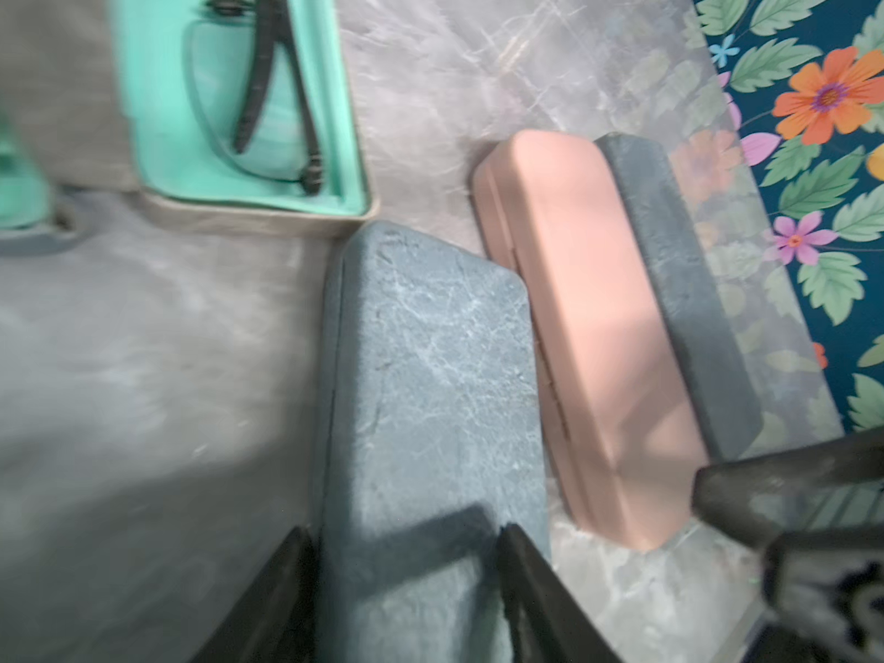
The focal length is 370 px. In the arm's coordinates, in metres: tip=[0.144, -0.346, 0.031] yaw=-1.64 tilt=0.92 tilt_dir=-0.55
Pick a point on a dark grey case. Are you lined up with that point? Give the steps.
Dark grey case: pixel (684, 287)
Spot straight below the gripper: (412, 542)
Offset right in the image: about 0.151 m
Offset up in the image: about 0.097 m
Image right, in the arm's axes = (cos(yaw), sin(yaw)) = (cos(-1.64), sin(-1.64)) = (-0.069, -0.998)
Image up, in the arm's axes = (-sin(yaw), cos(yaw)) = (0.998, -0.069)
Move = offset right * image right + offset up * image up = 0.151 * (-0.069, -0.998) + 0.097 * (0.998, -0.069) = (0.086, -0.157) m
Target = tip + move = (0.144, -0.346) + (0.086, -0.157) = (0.230, -0.503) m
Distance to move = sqrt(0.086^2 + (-0.157)^2) = 0.179 m
Lined up (within 0.02 m)? 0.179 >= 0.02, so no
